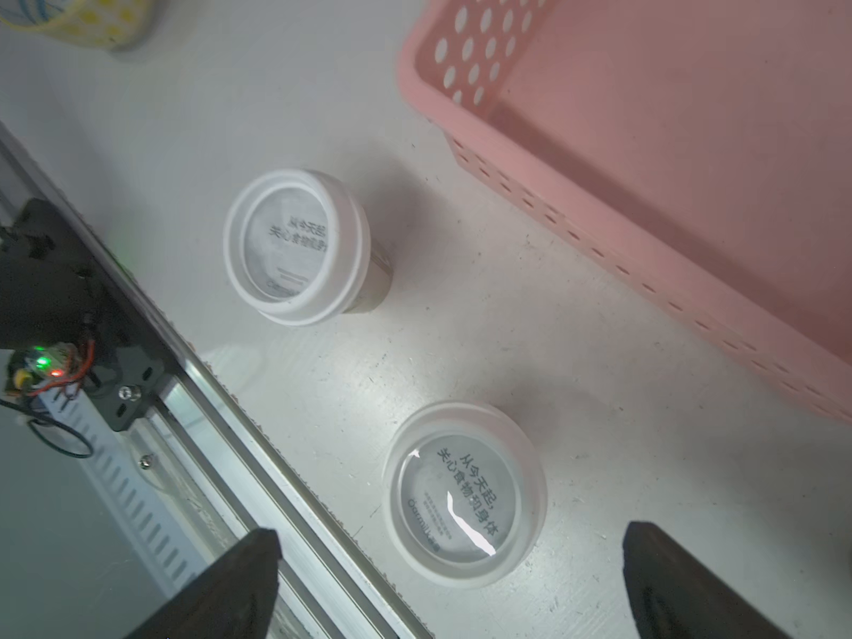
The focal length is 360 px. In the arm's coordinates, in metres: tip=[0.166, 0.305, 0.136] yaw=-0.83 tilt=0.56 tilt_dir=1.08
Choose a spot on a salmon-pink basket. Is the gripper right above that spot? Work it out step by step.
Salmon-pink basket: pixel (698, 134)
Where the gripper would land: (464, 479)
Error right in the picture ≈ 0.120 m
Error up in the picture ≈ 0.160 m
Picture right, in the arm's axes = (cos(yaw), sin(yaw)) = (cos(-0.83), sin(-0.83)) = (0.675, -0.738)
Picture up, in the arm's axes = (-sin(yaw), cos(yaw)) = (0.738, 0.675)
Move = error right × picture right + error up × picture up = 0.120 × (0.675, -0.738) + 0.160 × (0.738, 0.675) = (0.199, 0.019) m
New position = tip + move = (0.166, 0.305) + (0.199, 0.019) = (0.365, 0.324) m
Length of the move = √(0.199² + 0.019²) = 0.200 m
Lined up (within 0.02 m)? 0.200 ≥ 0.02, so no
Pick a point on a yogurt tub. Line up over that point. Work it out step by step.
Yogurt tub: pixel (308, 267)
Where the gripper would land: (464, 479)
Error right in the picture ≈ -0.071 m
Error up in the picture ≈ 0.082 m
Picture right, in the arm's axes = (cos(yaw), sin(yaw)) = (cos(-0.83), sin(-0.83)) = (0.675, -0.738)
Picture up, in the arm's axes = (-sin(yaw), cos(yaw)) = (0.738, 0.675)
Move = error right × picture right + error up × picture up = -0.071 × (0.675, -0.738) + 0.082 × (0.738, 0.675) = (0.013, 0.108) m
New position = tip + move = (0.166, 0.305) + (0.013, 0.108) = (0.179, 0.413) m
Length of the move = √(0.013² + 0.108²) = 0.109 m
Lined up to begin with (within 0.02 m)? 0.109 ≥ 0.02, so no
